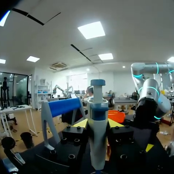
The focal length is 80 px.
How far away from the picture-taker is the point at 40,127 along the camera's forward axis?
1.832m

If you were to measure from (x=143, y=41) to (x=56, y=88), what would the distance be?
11.867 feet

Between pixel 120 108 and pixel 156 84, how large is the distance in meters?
3.726

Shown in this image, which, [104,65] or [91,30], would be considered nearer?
[91,30]

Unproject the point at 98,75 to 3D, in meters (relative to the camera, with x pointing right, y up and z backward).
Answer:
(0.849, 0.863, -5.535)

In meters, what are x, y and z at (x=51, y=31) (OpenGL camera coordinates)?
(-1.044, 1.495, -1.538)

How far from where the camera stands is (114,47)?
244.8cm

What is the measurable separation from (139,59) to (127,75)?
6.181 feet

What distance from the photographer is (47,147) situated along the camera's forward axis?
0.281 meters

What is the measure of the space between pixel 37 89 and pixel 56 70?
198.8 centimetres

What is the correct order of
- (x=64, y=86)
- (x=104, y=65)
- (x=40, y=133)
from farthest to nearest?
(x=64, y=86), (x=104, y=65), (x=40, y=133)

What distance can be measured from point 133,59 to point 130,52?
3.066ft

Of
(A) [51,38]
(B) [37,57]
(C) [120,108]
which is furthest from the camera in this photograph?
(C) [120,108]

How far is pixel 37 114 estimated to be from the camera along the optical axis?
3.048 m

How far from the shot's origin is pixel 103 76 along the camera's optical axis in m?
5.421

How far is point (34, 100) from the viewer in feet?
12.712

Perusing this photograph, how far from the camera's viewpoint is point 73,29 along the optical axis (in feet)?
5.220

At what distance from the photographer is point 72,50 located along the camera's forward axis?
9.032ft

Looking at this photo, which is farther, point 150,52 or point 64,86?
point 64,86

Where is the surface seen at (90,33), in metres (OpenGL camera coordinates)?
(0.041, 1.446, -1.716)

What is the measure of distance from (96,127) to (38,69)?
17.491 ft

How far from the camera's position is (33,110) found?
3.571 meters
